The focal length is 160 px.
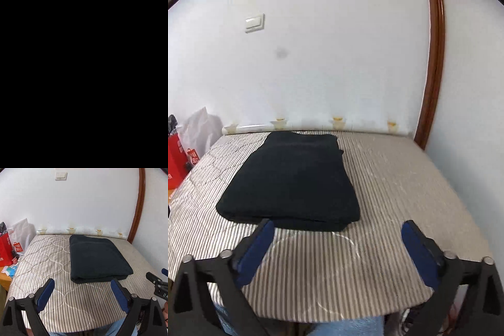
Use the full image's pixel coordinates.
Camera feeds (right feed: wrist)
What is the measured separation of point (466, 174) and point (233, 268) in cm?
65.3

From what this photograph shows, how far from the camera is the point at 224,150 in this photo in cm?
50.1

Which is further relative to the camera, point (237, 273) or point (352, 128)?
point (352, 128)

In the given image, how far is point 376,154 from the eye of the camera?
51.6 centimetres

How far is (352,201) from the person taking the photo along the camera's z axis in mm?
270

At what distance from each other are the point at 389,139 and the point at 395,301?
56.4 centimetres

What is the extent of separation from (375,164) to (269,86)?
519mm

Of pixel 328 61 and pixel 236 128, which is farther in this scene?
pixel 236 128

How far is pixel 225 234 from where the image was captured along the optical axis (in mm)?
245

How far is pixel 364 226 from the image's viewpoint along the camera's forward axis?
0.292m

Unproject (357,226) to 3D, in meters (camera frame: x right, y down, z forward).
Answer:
(0.042, 0.113, 0.291)

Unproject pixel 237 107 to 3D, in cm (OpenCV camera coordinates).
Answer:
(-44.5, -28.1, 59.0)

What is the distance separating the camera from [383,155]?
511mm

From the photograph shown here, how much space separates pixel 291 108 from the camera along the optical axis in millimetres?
626

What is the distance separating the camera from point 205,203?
30.0 cm

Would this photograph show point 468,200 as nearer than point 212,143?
Yes

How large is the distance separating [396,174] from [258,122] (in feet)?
1.948

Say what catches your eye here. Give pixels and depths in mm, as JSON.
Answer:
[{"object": "striped bed", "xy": [399, 186], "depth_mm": 393}]
